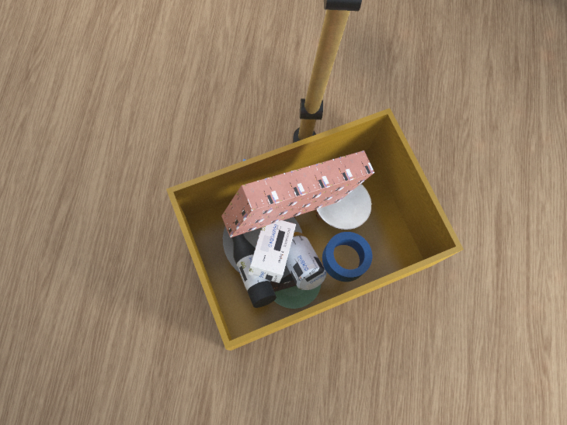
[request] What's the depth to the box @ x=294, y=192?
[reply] ~99 centimetres
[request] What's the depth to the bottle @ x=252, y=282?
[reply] ~116 centimetres
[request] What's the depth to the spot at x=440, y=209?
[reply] ~118 centimetres
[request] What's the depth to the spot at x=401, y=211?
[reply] ~139 centimetres
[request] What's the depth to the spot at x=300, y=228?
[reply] ~137 centimetres
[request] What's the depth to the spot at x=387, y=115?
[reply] ~125 centimetres
